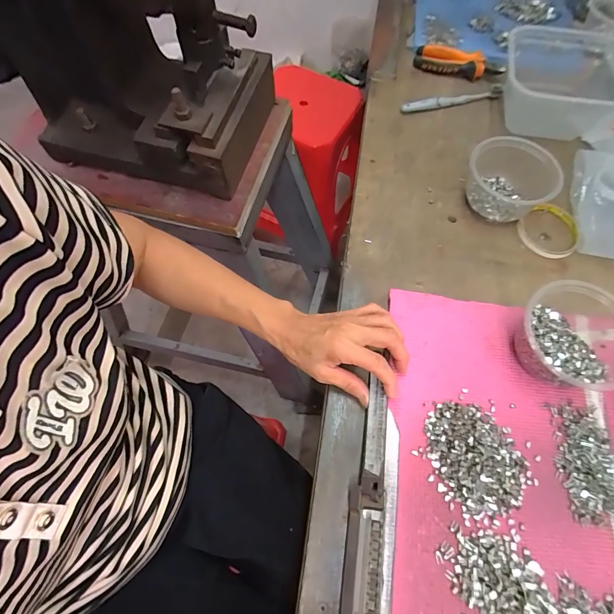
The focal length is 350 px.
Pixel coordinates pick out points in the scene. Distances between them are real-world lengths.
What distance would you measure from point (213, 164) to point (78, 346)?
323 mm

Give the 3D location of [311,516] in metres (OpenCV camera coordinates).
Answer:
(0.004, 0.203, 0.327)

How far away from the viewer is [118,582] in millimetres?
357

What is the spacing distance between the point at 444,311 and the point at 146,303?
1075 millimetres

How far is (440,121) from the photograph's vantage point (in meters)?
0.577

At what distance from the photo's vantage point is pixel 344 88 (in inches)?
38.89

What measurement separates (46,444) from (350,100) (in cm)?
99.8

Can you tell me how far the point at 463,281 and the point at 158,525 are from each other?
46.5cm

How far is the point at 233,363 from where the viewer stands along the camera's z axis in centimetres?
95.3

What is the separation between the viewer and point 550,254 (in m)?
0.464

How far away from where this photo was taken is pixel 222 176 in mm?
512

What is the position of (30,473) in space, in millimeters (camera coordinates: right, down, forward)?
(-176, 107, 226)

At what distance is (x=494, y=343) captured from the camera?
1.296 feet

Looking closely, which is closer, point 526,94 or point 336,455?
point 336,455

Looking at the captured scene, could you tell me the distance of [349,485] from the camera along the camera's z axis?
0.336 metres

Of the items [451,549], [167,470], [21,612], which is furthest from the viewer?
[167,470]

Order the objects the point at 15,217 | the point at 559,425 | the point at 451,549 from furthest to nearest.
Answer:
1. the point at 559,425
2. the point at 451,549
3. the point at 15,217

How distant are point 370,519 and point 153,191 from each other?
0.528 m

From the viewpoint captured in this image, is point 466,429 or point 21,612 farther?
point 466,429

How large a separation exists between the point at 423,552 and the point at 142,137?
583mm

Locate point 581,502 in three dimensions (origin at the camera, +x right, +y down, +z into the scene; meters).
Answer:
(0.263, 0.188, 0.315)

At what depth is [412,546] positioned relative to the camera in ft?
0.995
